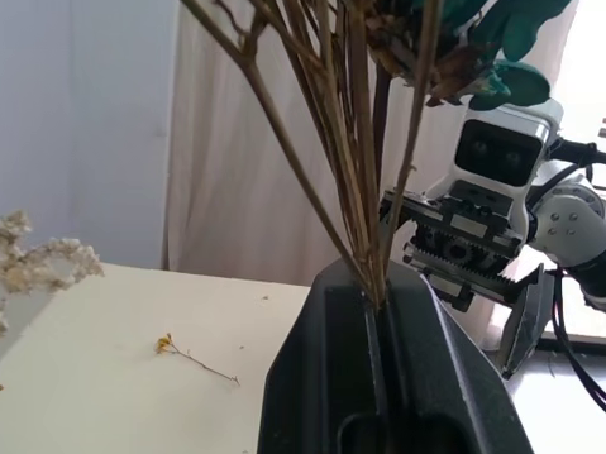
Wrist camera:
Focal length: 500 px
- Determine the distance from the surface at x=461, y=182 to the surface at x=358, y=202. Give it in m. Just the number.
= 0.208
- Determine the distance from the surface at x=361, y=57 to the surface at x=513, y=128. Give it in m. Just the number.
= 0.202
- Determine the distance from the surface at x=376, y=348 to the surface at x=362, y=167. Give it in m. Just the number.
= 0.027
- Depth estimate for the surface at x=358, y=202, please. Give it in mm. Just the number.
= 76
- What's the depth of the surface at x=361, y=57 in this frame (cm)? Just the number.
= 7.8
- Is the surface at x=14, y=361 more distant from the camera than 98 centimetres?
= No.
